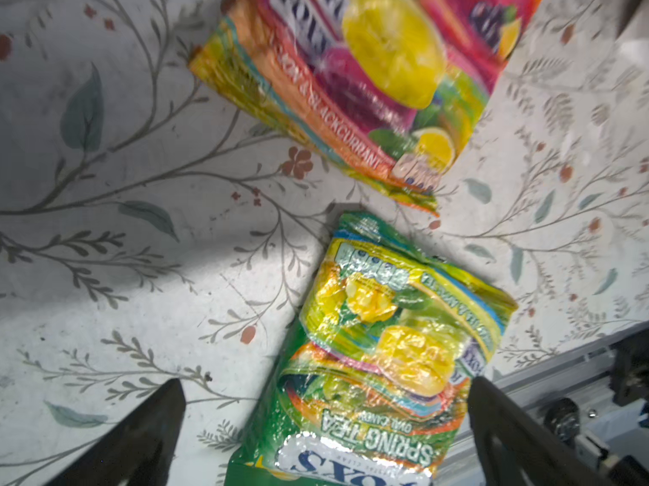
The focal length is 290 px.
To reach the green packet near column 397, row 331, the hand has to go right.
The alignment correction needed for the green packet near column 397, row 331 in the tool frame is 4.1 centimeters to the right and 3.0 centimeters down.
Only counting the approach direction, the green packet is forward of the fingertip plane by 5.7 centimeters.
